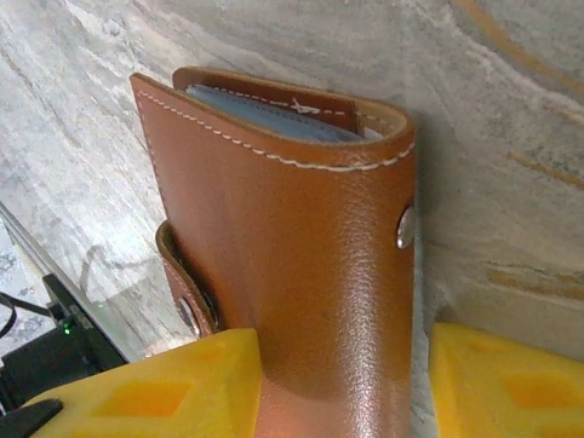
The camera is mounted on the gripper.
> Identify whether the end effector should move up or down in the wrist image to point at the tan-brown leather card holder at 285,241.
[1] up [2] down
[1] up
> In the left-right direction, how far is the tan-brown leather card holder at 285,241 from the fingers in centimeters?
left: 1.0 cm
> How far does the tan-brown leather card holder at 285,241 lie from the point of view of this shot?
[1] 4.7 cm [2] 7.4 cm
[2] 7.4 cm
